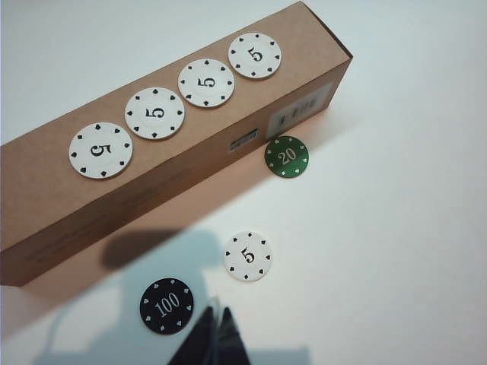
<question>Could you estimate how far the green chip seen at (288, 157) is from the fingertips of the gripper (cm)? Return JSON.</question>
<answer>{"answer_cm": 21.8}</answer>
